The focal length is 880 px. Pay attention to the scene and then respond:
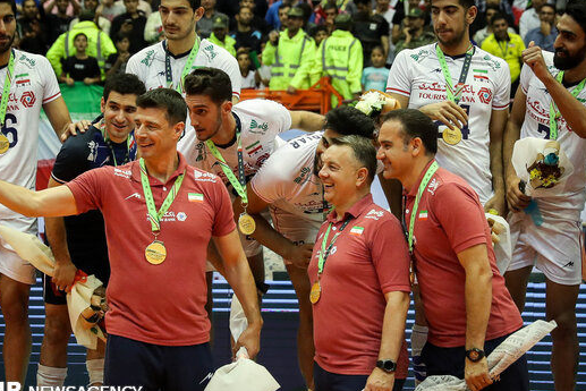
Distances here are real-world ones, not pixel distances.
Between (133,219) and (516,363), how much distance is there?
6.37 feet

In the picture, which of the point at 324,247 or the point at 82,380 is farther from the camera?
the point at 82,380

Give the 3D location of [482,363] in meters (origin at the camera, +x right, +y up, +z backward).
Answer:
(0.87, -0.77, -4.05)

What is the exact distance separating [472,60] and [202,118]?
5.81 ft

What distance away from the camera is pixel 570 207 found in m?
5.52

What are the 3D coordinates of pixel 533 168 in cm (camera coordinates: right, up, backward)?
(141, 16, -521)

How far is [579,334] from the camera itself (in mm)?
7221

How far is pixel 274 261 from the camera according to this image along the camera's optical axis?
27.7 ft

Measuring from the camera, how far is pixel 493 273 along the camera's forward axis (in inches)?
169

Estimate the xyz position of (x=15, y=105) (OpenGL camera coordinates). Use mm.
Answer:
(-1821, 587, -5783)

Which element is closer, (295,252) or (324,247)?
(324,247)

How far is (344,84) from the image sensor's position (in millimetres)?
13346

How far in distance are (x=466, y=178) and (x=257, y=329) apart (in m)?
1.77

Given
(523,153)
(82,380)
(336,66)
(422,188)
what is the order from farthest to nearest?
(336,66) > (82,380) > (523,153) > (422,188)

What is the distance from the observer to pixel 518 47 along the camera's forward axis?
1308 centimetres

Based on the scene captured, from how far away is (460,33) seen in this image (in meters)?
5.50

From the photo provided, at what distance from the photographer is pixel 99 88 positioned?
491 inches

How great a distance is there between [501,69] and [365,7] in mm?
9422

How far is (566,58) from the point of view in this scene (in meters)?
5.27

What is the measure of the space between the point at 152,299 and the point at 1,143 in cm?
216

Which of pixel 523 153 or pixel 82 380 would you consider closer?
pixel 523 153

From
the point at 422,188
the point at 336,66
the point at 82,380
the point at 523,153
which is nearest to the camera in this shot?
the point at 422,188

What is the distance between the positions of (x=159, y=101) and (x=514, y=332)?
80.7 inches
